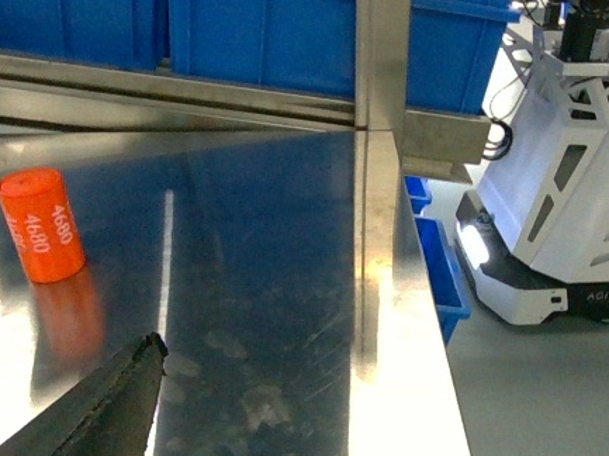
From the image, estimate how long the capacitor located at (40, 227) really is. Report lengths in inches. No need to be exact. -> approx. 4 inches
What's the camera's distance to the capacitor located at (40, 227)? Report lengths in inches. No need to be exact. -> approx. 17 inches
